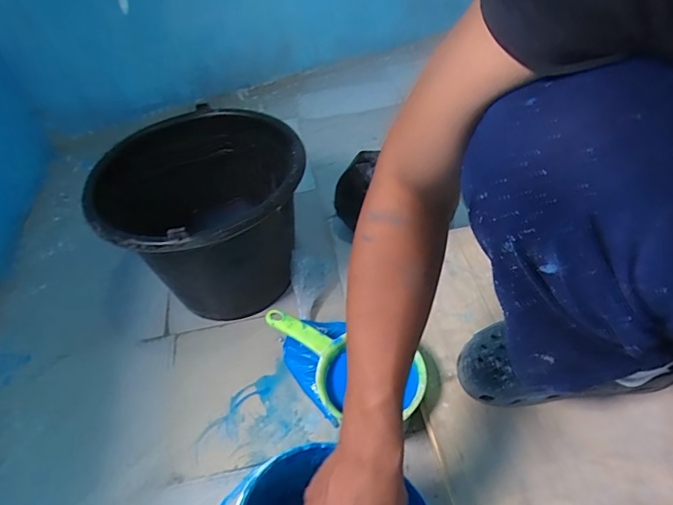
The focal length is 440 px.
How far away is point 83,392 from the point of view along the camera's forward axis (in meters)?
0.718

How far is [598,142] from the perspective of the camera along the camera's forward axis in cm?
21.2

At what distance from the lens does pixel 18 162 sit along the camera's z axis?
1.011m

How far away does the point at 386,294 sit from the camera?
0.357 m

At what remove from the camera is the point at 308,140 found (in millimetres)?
1136

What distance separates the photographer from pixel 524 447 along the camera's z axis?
1.727 ft

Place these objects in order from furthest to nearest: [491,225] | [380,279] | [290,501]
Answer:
[290,501] → [380,279] → [491,225]

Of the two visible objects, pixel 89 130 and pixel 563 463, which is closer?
pixel 563 463

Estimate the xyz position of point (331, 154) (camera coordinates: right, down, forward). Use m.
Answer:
(-0.013, -0.248, 1.115)

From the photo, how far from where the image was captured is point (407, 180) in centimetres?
34.0

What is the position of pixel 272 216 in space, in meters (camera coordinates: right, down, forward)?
(-0.088, -0.050, 0.604)

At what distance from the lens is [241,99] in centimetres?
132.9

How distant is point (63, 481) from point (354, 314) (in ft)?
1.767

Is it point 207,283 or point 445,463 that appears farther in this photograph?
point 207,283

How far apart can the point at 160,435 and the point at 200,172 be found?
1.505ft

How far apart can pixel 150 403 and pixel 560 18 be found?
713 mm

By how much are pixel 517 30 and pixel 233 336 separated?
65.4 centimetres

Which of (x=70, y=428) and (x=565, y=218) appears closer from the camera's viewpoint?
(x=565, y=218)

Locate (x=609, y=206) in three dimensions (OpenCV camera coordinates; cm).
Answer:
(13.8, -2.3, 22.2)

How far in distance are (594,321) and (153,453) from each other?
606 millimetres

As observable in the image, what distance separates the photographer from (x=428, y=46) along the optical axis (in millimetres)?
1325

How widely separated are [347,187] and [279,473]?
0.540 m

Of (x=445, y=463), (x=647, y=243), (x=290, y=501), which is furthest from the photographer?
(x=445, y=463)
